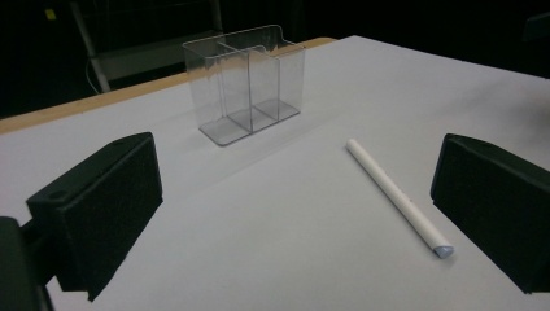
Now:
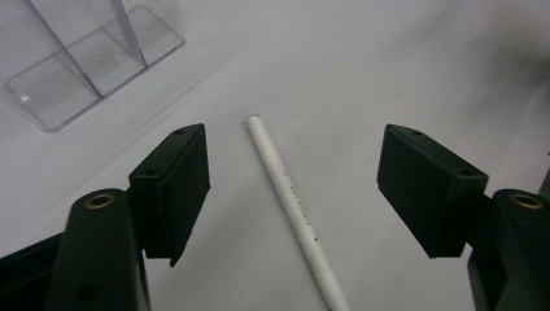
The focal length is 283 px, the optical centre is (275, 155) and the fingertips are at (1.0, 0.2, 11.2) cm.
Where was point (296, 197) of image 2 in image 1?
[389, 177]
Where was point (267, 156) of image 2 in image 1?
[364, 157]
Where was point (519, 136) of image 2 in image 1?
out of view
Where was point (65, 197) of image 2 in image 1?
[227, 177]
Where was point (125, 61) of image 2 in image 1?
[265, 119]
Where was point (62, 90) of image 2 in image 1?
[229, 129]
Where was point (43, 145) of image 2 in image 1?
[217, 152]
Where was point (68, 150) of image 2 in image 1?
[229, 157]
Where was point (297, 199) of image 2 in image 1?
[390, 178]
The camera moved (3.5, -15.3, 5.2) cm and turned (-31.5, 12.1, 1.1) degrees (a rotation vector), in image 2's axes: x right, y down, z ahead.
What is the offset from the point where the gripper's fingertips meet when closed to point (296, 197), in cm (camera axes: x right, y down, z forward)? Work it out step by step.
Match in image 1: (389, 177)
Lens distortion: small
Corrected for the turn = (389, 177) rotated by (31.5, -12.1, -1.1) degrees = (331, 12)
Parallax in y = 12 − 197 = -185 px
Pixels from centre = 12 − 155 = -143 px
Depth = (focal length × move down − pixels from centre × move ahead) / parallax = (283 × (-15.3) − (-143) × 5.2) / (-185) = (-4329.9 − (-743.6)) / (-185) = -3586.3 / (-185) = 19.4 cm
Right of the camera = (x − centre x) × depth / focal length = (296 − 275) × 19.4 / 283 = 1.4 cm
Down from the camera = (y − centre y) × depth / focal length = (197 − 155) × 19.4 / 283 = 2.9 cm
From the fingertips = (right, down, depth) − fingertips = (1.4, 2.9, 19.4) − (1.0, 0.2, 11.2) = (0.4, 2.7, 8.2) cm
Would closing now pinch that exact spot? no
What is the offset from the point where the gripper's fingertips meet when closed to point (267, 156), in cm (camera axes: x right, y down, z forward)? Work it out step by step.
Match in image 1: (364, 157)
Lens distortion: small
Corrected for the turn = (364, 157) rotated by (31.5, -12.1, -1.1) degrees = (308, -14)
Parallax in y = -14 − 156 = -170 px
Pixels from centre = -14 − 155 = -169 px
Depth = (focal length × move down − pixels from centre × move ahead) / parallax = (283 × (-15.3) − (-169) × 5.2) / (-170) = (-4329.9 − (-878.8)) / (-170) = -3451.1 / (-170) = 20.3 cm
Right of the camera = (x − centre x) × depth / focal length = (267 − 275) × 20.3 / 283 = -0.6 cm
Down from the camera = (y − centre y) × depth / focal length = (156 − 155) × 20.3 / 283 = 0.1 cm
From the fingertips = (right, down, depth) − fingertips = (-0.6, 0.1, 20.3) − (1.0, 0.2, 11.2) = (-1.6, -0.1, 9.1) cm
Would closing now pinch that exact spot? no
